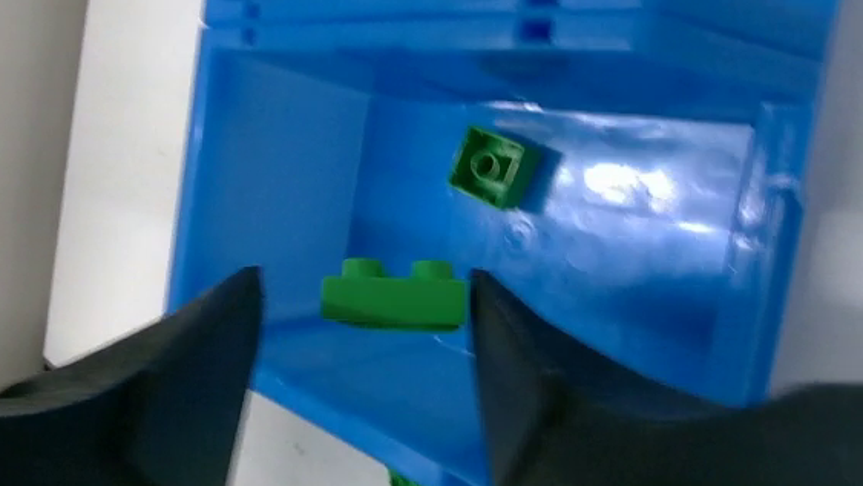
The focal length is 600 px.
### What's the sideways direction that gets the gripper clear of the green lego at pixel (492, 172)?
left

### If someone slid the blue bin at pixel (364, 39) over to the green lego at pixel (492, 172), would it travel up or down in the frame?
down

